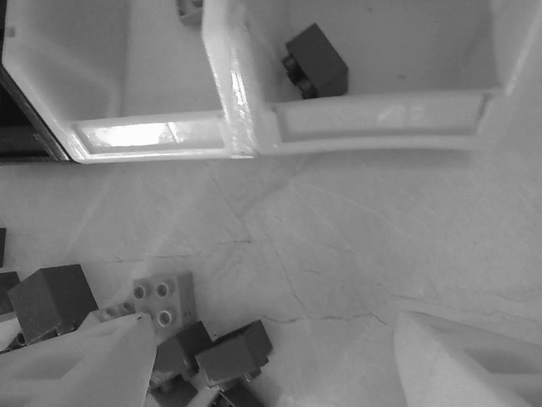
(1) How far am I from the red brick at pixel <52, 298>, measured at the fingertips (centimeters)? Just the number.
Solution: 18.0
